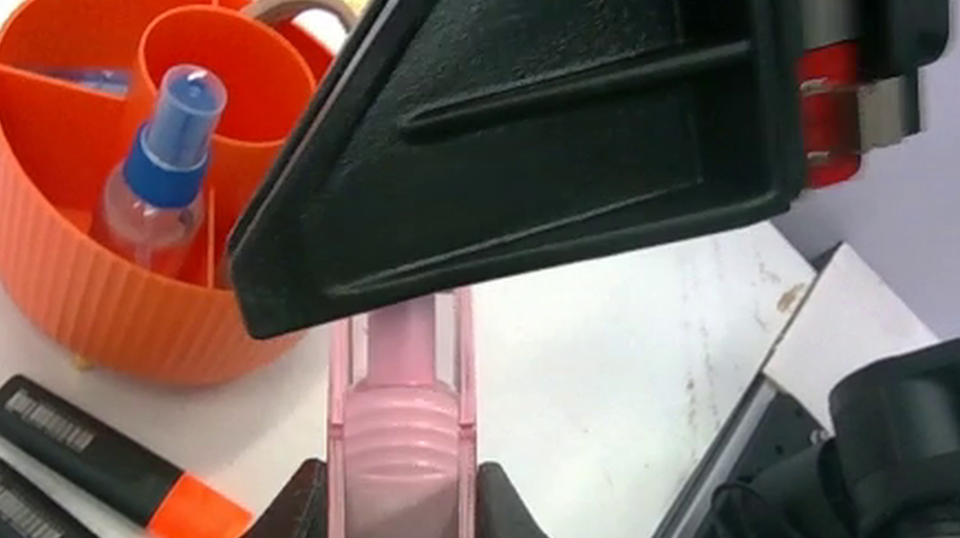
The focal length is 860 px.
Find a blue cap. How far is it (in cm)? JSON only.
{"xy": [164, 166], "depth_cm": 24.7}
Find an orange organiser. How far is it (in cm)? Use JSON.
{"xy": [58, 133], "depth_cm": 30.4}
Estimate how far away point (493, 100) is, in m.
0.12
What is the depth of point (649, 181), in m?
0.13
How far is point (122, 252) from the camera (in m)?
0.28
